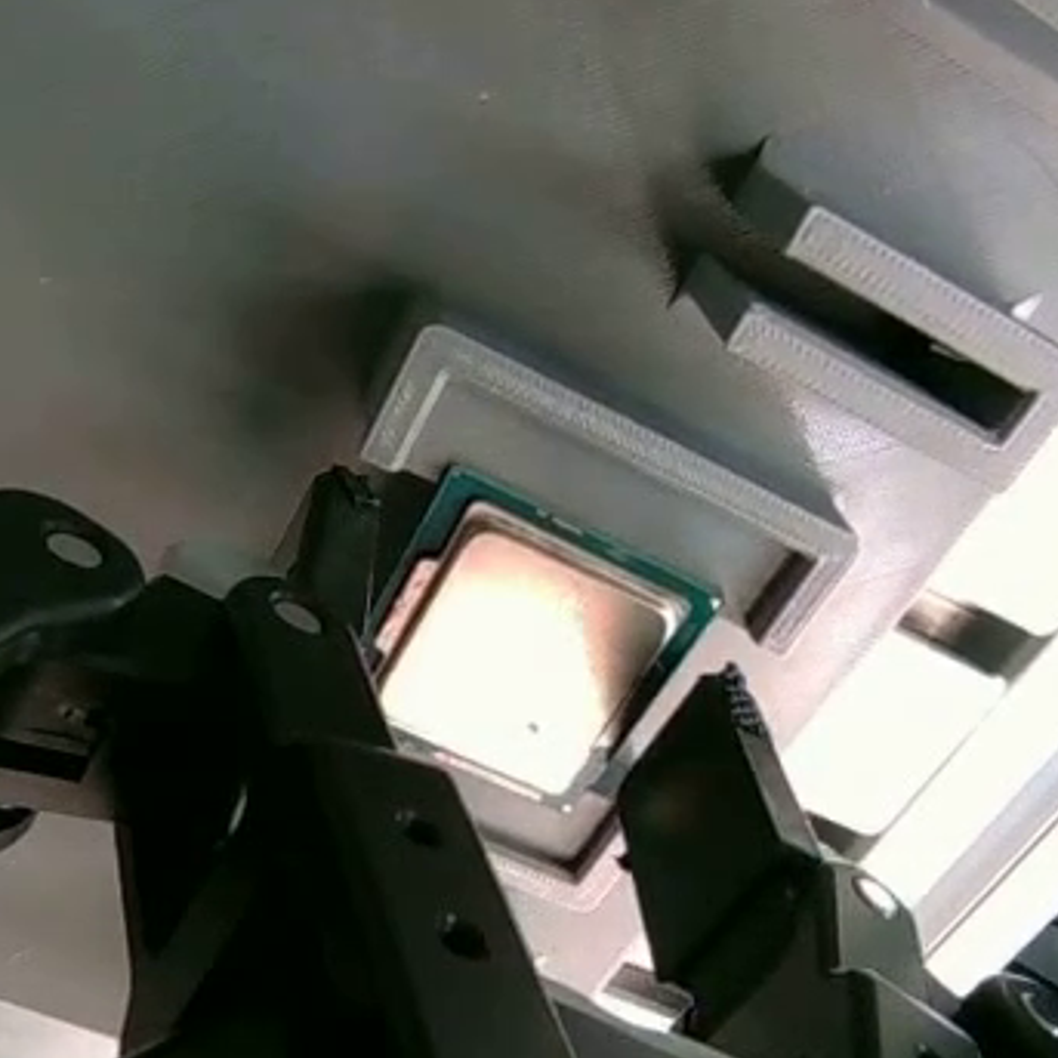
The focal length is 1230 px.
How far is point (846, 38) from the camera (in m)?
0.124
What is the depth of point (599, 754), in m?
0.157
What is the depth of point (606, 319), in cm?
14.0
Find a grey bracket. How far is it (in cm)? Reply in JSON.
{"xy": [899, 322], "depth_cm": 12.5}
